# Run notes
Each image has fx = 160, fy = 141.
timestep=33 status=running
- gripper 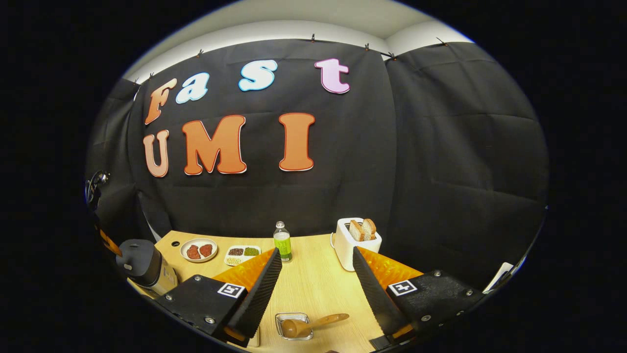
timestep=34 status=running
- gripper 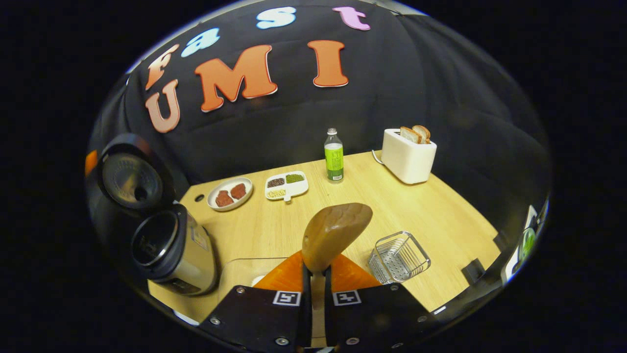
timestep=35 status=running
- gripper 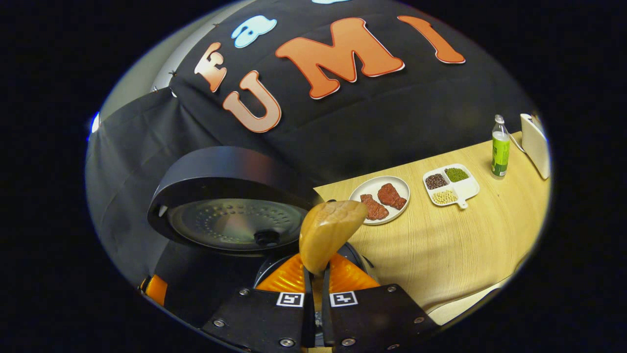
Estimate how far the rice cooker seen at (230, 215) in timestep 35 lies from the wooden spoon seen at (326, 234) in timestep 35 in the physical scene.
About 11 cm

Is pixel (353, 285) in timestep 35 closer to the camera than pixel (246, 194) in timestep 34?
Yep

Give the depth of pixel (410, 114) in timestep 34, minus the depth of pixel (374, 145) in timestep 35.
11 cm

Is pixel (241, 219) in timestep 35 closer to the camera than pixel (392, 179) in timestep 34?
Yep

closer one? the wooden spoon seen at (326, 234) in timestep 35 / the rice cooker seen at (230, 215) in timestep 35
The wooden spoon

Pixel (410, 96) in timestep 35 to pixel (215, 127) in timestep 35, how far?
About 89 cm

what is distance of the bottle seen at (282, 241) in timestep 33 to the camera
About 52 cm

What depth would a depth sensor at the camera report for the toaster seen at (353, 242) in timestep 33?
About 44 cm

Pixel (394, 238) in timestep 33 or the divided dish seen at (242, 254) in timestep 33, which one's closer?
The divided dish seen at (242, 254) in timestep 33

